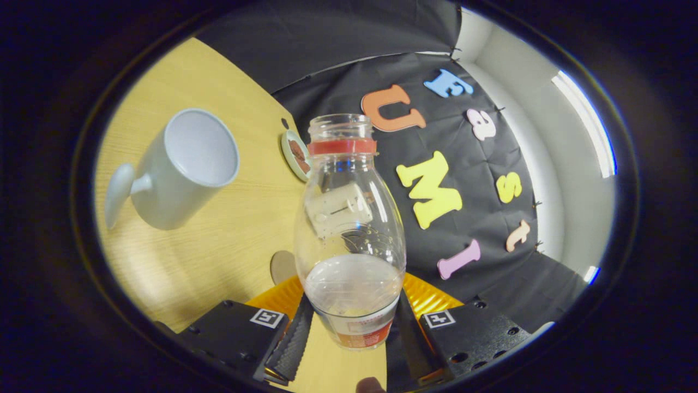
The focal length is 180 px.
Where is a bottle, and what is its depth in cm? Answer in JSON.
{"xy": [350, 233], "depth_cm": 8.5}
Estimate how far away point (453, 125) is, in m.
0.845
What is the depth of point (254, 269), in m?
0.238
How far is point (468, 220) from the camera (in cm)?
83.3
